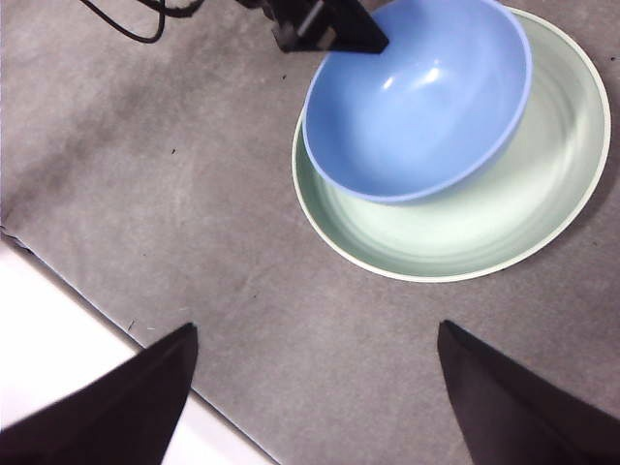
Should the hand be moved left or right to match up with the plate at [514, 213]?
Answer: right
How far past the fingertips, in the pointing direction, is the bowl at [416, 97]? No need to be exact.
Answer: about 22 cm
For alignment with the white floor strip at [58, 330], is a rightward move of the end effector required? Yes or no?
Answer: no
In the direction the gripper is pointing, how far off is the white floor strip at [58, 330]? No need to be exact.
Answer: about 22 cm
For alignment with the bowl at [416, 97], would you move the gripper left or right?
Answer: right
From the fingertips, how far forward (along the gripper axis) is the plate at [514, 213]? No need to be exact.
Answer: about 16 cm
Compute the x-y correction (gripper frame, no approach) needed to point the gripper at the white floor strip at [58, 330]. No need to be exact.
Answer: left by 23 cm, down by 15 cm
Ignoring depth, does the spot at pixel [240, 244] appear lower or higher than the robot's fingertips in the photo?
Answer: higher
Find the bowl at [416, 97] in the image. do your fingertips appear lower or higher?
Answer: lower
